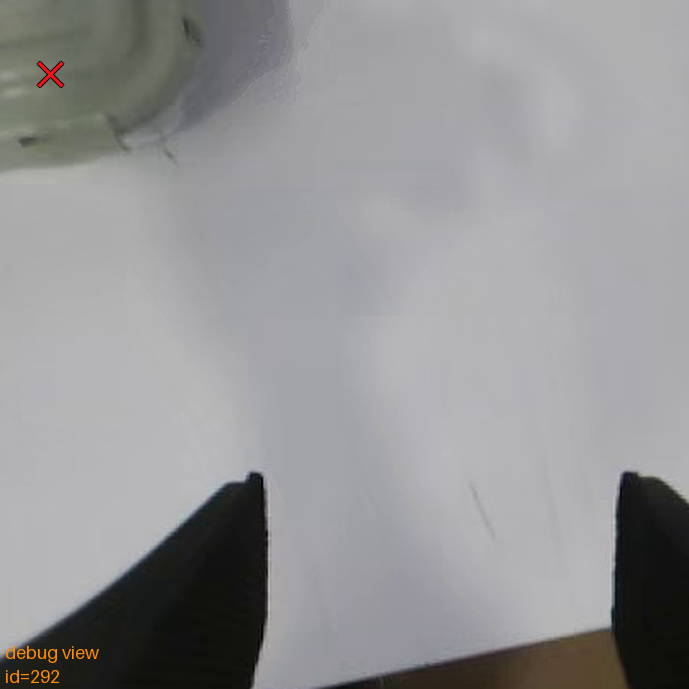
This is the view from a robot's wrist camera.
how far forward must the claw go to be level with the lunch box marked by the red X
16.8 centimetres
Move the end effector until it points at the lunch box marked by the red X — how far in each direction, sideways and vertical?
left: 11.6 centimetres, then up: 5.1 centimetres
